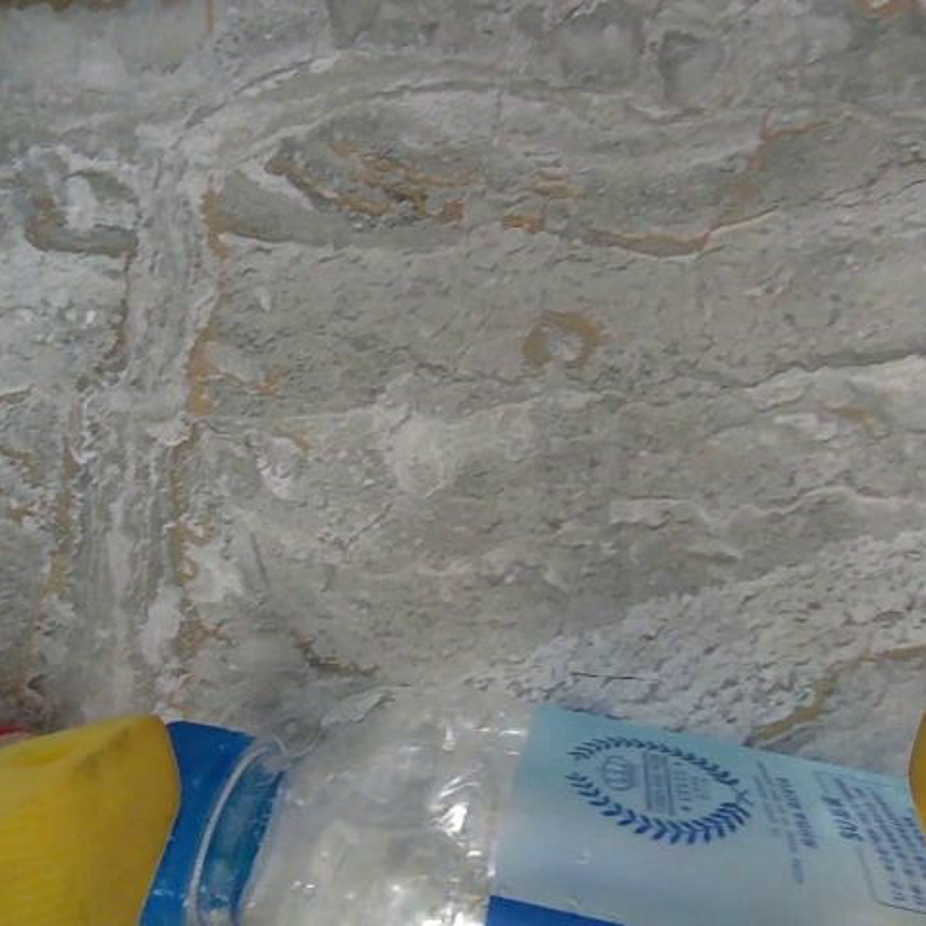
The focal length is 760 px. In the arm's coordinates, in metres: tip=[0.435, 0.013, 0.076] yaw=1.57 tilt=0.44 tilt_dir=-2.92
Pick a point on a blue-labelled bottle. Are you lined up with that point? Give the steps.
Blue-labelled bottle: pixel (689, 832)
Where the gripper would land: (574, 637)
Error right in the picture: about 0.018 m
Error up in the picture: about -0.018 m
Picture right, in the arm's axes = (cos(yaw), sin(yaw)) = (cos(1.57), sin(1.57)) = (0.001, 1.000)
Picture up, in the arm's axes = (-sin(yaw), cos(yaw)) = (-1.000, 0.001)
Move = error right * picture right + error up * picture up = 0.018 * (0.001, 1.000) + (-0.018) * (-1.000, 0.001) = (0.018, 0.018) m
New position = tip + move = (0.435, 0.013) + (0.018, 0.018) = (0.453, 0.031) m
Distance to move = sqrt(0.018^2 + 0.018^2) = 0.025 m
Lined up (within 0.02 m)? 0.025 >= 0.02, so no
